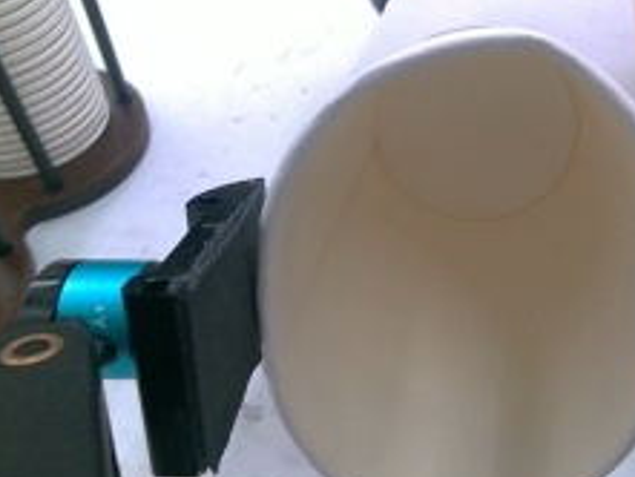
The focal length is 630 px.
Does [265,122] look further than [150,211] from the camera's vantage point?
Yes

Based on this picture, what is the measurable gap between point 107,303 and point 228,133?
259 millimetres

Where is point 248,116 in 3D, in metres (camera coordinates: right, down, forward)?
(-0.036, -0.066, 0.340)

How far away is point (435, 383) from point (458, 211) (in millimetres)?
39

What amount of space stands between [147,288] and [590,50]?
37.2 centimetres

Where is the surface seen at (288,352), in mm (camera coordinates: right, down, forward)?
(-4, 17, 94)

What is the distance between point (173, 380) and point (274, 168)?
0.243 m

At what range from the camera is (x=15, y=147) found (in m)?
0.287

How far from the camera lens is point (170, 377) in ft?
0.248

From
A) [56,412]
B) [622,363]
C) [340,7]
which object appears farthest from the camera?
[340,7]

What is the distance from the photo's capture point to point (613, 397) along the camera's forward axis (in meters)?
0.086

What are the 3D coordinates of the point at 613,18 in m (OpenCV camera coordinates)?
(0.198, -0.147, 0.391)

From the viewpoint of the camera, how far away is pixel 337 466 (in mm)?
93

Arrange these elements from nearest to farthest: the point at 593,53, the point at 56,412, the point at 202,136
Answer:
the point at 56,412 → the point at 202,136 → the point at 593,53

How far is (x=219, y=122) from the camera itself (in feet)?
1.111

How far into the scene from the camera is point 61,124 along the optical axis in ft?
0.955

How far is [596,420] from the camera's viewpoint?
0.087 m

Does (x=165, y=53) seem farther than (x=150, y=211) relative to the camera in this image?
Yes

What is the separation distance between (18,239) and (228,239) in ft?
0.746

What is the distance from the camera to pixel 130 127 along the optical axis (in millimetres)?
322

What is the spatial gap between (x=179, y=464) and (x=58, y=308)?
0.025m

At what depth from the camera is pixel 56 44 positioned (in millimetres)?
272

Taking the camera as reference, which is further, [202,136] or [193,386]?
[202,136]
